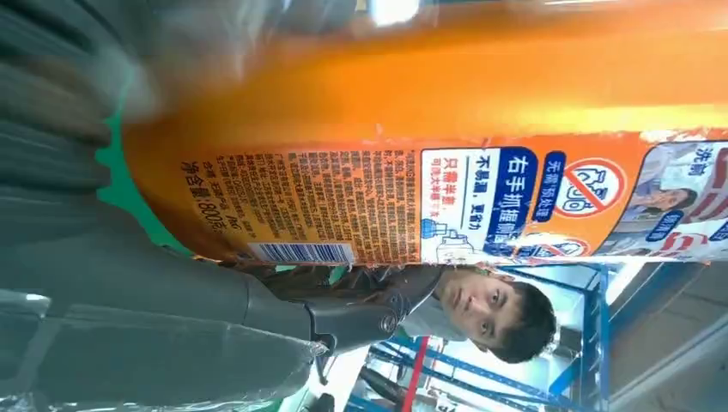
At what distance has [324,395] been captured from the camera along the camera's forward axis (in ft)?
2.83

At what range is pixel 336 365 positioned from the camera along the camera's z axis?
3.122 ft
